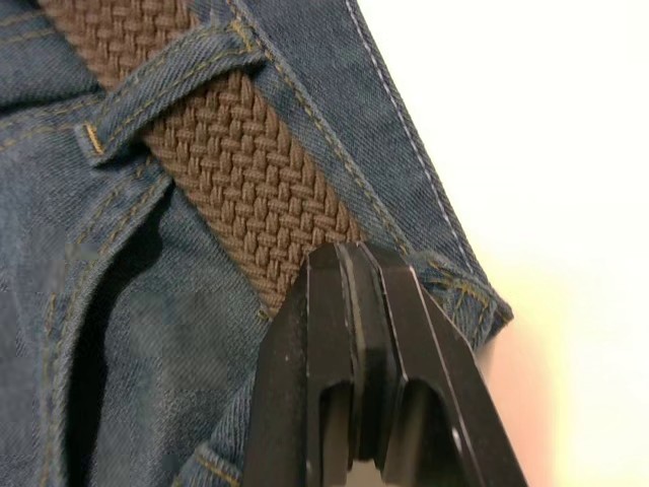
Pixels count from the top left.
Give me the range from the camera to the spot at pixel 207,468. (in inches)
about 2.9 inches
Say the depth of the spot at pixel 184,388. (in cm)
about 8.9 centimeters
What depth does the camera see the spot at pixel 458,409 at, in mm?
about 53 millimeters
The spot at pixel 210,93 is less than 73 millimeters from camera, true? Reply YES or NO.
NO
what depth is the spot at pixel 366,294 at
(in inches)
about 2.7 inches
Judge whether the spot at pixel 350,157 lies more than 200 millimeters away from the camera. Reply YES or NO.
NO
